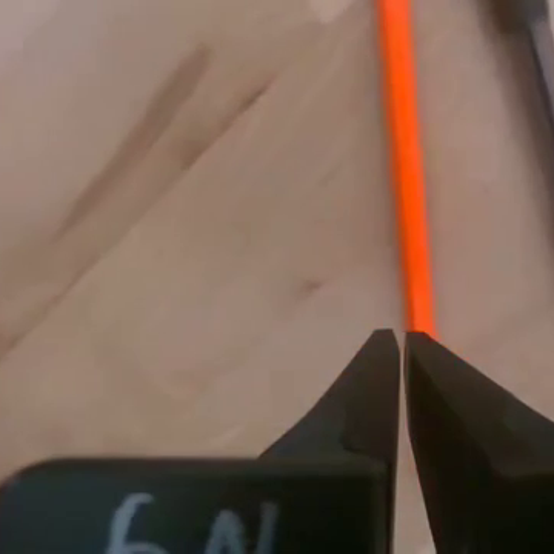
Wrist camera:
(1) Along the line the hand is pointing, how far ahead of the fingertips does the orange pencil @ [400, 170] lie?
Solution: Roughly 4.1 cm.
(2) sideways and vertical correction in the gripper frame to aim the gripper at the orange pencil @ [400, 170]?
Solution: Right by 0.6 cm; up by 3.5 cm.
